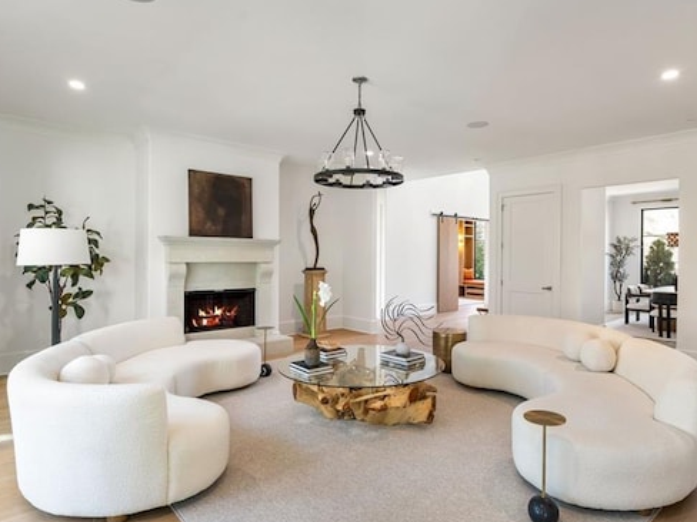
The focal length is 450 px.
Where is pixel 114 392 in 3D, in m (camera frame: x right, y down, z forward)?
(-1.19, 0.67, 2.39)

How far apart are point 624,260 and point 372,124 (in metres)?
7.53

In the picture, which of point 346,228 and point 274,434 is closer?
point 274,434

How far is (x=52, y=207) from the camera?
18.1ft

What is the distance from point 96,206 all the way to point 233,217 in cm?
163

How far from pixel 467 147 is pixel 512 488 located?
450 cm

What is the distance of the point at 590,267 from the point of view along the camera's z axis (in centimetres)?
625

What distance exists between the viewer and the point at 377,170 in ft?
11.5

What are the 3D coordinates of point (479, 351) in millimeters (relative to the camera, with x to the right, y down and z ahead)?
(1328, 915, 4446)

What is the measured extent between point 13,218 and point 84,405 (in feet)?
13.2

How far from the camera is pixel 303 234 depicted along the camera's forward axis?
25.7 ft

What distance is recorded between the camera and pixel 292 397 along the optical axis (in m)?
4.38

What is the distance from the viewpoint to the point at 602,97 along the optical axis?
3.98 meters

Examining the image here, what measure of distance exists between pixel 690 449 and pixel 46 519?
3423 mm

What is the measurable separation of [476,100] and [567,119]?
1245 millimetres

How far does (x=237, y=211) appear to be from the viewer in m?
6.17

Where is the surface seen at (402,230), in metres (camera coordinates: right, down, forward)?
(1.10, -0.62, 8.98)

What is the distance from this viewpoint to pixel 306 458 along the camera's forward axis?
3.08 metres

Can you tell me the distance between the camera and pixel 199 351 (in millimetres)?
4497

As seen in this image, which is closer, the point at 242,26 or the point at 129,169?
the point at 242,26

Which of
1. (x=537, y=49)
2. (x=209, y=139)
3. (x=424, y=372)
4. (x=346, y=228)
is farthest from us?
(x=346, y=228)

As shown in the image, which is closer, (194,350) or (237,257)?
(194,350)

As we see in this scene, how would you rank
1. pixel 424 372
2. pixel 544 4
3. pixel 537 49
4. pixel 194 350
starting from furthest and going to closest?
pixel 194 350
pixel 424 372
pixel 537 49
pixel 544 4
